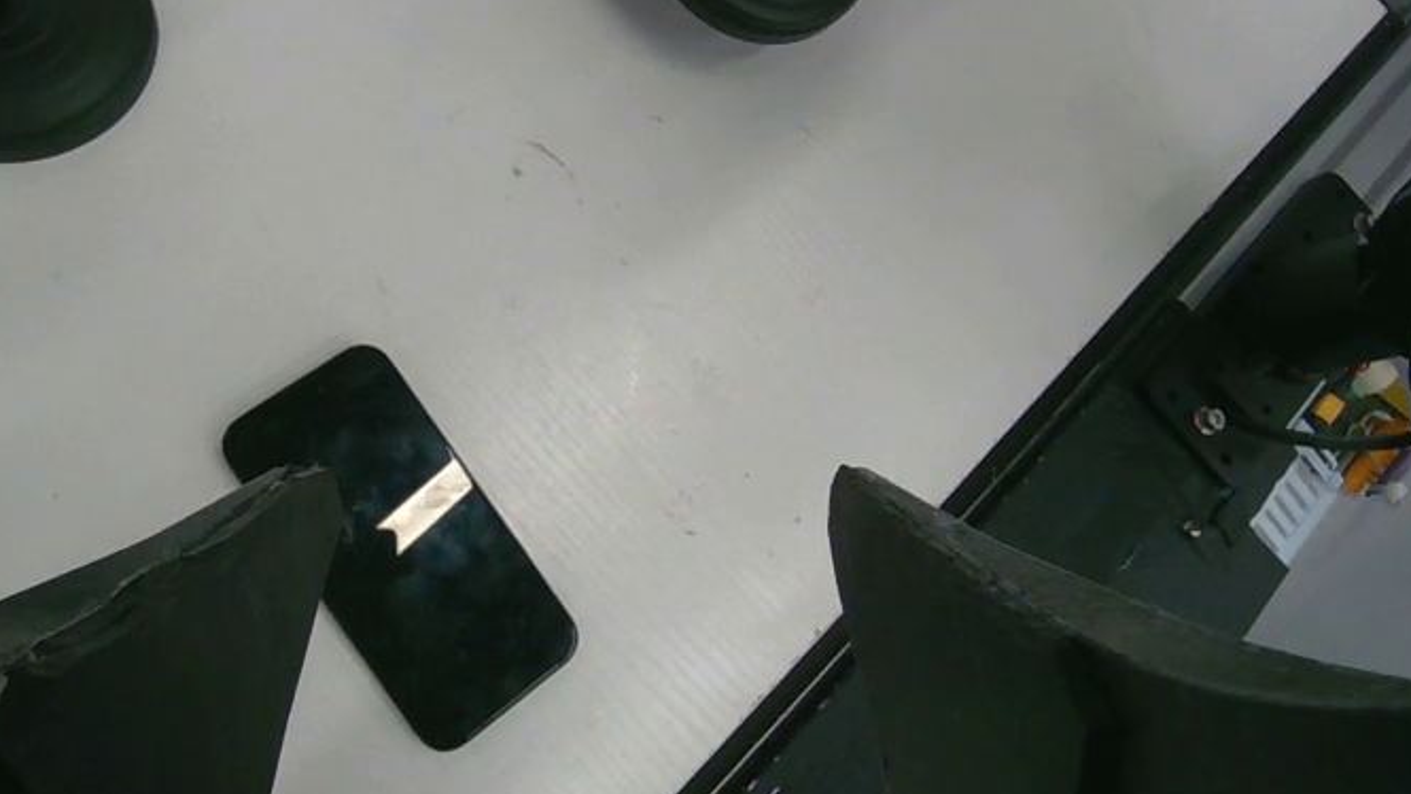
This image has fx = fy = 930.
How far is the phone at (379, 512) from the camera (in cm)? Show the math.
Physical size ≈ 14.6 cm
Edges: (291, 387), (513, 703)
Apparent size = √((513 − 291)² + (703 − 387)²) = 386 px
Distance = focal length × physical size / apparent size = 930 × 14.6 / 386 = 35.2 cm
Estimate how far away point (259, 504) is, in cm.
12.2
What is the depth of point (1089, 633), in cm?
8.0
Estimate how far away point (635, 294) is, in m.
0.400
